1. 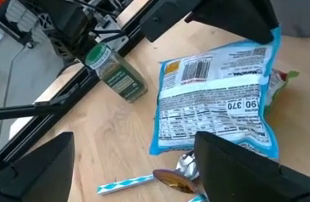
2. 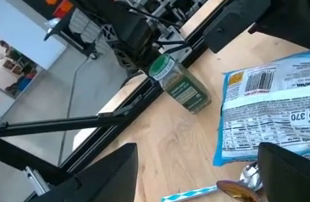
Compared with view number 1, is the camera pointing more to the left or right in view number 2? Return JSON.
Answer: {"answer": "left"}
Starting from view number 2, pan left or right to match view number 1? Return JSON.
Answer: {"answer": "right"}
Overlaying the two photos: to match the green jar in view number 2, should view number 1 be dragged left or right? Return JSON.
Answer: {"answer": "right"}
